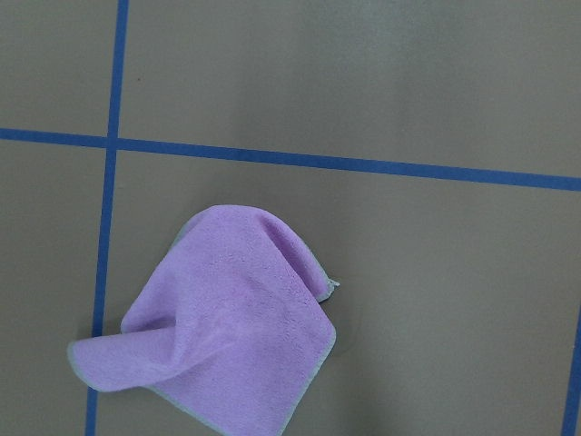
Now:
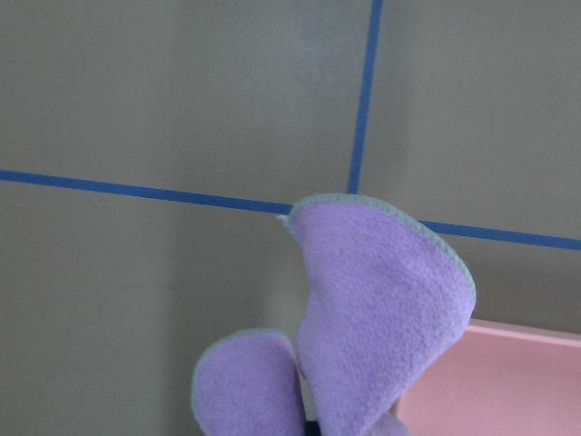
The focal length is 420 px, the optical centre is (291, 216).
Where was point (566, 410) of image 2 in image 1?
out of view
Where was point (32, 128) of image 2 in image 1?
[195, 90]
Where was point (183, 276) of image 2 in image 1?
[386, 264]
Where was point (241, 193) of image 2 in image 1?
[457, 160]
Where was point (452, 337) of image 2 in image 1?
moved
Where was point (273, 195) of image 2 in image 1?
[500, 162]
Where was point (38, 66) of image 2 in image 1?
[198, 14]
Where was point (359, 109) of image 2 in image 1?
out of view
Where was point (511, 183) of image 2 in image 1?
out of view
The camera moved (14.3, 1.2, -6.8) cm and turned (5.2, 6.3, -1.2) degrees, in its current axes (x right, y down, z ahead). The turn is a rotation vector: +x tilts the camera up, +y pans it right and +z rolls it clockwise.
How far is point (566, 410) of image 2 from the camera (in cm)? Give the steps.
Same point in image 1: out of view, so can't triangulate
Depth ≈ 39.2 cm
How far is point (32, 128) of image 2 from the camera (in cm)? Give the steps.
Same point in image 1: (195, 90)
Lens distortion: small
With the camera's turn undone = (195, 90) rotated by (-5.2, -6.3, 1.2) degrees = (150, 125)
Parallax in x = 150 - 32 = 118 px
Pixels from centre = 150 - 291 = -141 px
Depth = (focal length · move right - pixels from centre · move ahead) / parallax = (420 · 14.3 - (-141) · (-6.8)) / 118 = (6006 - 958.8) / 118 = 5047.2 / 118 = 42.8 cm
